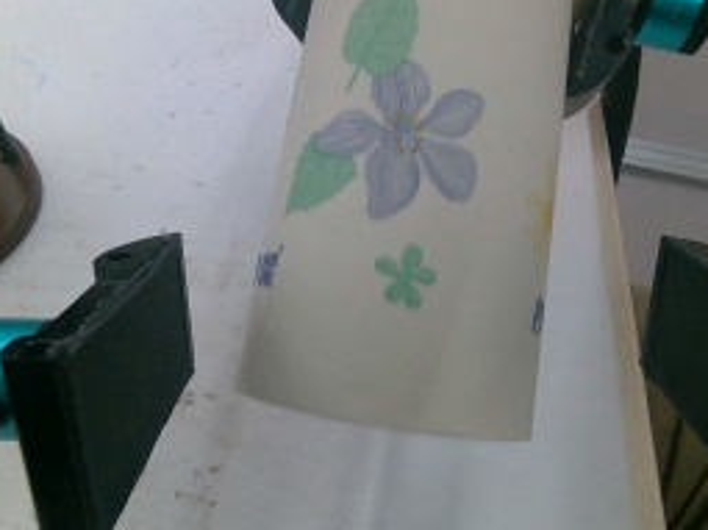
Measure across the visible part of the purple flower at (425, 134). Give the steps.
Physical size ≈ 2.5 cm
Endpoints: (366, 191), (471, 91)
Size in pixels = √((471 − 366)² + (191 − 91)²) = 145 px
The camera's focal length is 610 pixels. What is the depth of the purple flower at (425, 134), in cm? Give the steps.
Distance from the camera = focal length × physical size ÷ size in pixels = 610 × 2.5 ÷ 145 = 10.5 cm
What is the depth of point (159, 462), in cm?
20.8
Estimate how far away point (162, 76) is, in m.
0.341
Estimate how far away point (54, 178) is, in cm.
28.9
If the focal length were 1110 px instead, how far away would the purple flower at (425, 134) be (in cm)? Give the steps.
Distance from the camera = focal length × physical size ÷ size in pixels = 1110 × 2.5 ÷ 145 = 19.1 cm
